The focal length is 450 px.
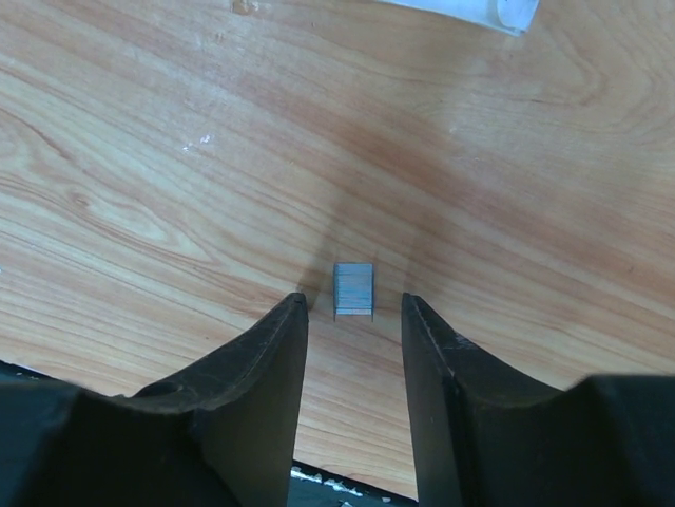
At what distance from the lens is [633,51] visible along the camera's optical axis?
11.5 cm

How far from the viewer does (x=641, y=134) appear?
123 mm

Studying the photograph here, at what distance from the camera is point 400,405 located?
168 millimetres

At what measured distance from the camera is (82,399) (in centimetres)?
3.6

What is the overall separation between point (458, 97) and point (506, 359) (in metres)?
0.091

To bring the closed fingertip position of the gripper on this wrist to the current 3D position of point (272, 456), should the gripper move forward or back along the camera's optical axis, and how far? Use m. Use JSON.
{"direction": "back", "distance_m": 0.058}

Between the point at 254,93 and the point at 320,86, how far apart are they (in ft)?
0.060

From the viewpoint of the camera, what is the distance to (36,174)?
0.455 feet

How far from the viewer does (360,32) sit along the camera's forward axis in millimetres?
117

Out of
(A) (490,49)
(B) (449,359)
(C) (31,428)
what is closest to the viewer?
(C) (31,428)

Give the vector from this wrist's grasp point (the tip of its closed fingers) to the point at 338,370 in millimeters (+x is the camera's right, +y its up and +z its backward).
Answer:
(0, -25, -14)

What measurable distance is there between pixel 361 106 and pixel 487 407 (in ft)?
0.310

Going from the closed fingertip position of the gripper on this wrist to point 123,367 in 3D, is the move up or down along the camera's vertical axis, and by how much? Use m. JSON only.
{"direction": "down", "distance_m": 0.024}

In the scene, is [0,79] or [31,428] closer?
[31,428]

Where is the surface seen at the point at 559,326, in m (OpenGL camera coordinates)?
(0.076, -0.025, -0.150)

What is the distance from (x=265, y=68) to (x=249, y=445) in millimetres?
95

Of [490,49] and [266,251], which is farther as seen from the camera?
[266,251]

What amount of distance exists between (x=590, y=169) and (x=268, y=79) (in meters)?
0.095

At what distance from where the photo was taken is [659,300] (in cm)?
14.4

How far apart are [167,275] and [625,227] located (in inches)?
5.76

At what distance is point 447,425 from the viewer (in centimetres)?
7.0

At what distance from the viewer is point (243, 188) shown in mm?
137

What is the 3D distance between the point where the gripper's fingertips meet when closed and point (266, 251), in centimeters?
2.9

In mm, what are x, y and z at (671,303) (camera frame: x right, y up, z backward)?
(111, -17, -144)

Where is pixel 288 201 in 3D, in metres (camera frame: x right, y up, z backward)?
(-0.015, 0.016, -0.138)

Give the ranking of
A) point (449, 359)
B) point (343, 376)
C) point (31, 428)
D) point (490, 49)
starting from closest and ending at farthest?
point (31, 428)
point (449, 359)
point (490, 49)
point (343, 376)

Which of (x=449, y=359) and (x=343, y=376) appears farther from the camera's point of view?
(x=343, y=376)
